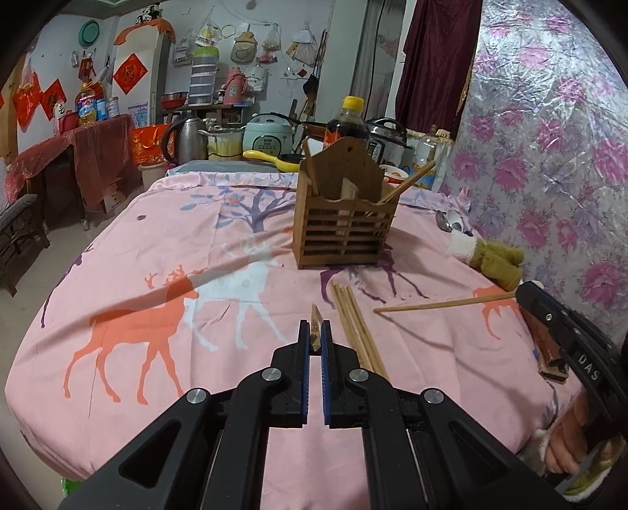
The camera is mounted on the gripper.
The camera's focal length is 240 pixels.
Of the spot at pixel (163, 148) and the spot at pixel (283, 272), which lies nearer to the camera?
the spot at pixel (283, 272)
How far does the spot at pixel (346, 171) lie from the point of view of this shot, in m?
0.354 metres
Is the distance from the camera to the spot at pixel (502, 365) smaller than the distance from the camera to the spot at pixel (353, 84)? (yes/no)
yes
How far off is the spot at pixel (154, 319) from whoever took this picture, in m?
0.245 metres
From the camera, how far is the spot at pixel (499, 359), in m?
0.267 metres
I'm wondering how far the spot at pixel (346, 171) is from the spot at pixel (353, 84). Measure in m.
2.201 metres
